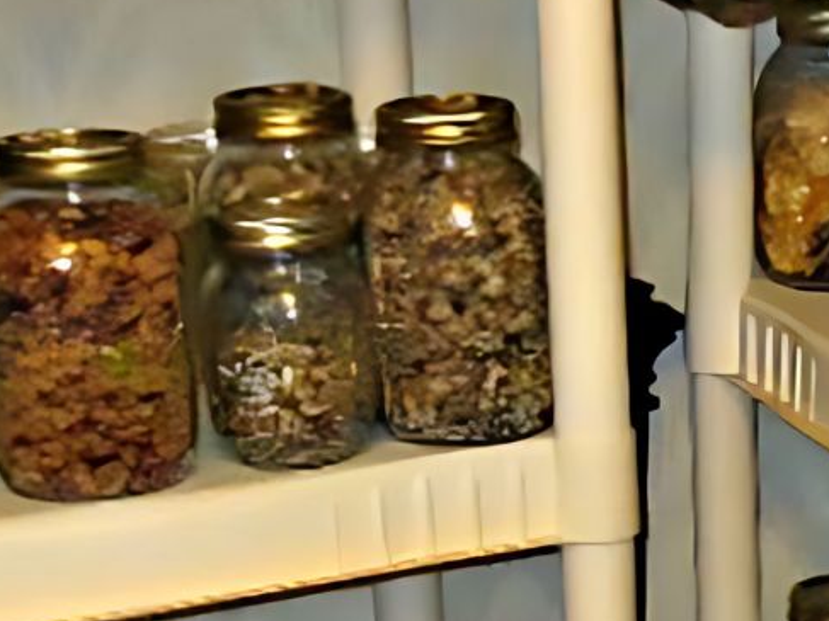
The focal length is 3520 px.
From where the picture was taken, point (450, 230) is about 171 cm away.
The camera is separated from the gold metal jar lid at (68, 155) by 166 cm.
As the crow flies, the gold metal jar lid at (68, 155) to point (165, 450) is 15 cm.
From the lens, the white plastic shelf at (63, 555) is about 163 cm away.
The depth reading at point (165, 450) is 167 cm.
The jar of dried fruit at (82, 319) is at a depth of 165 cm.
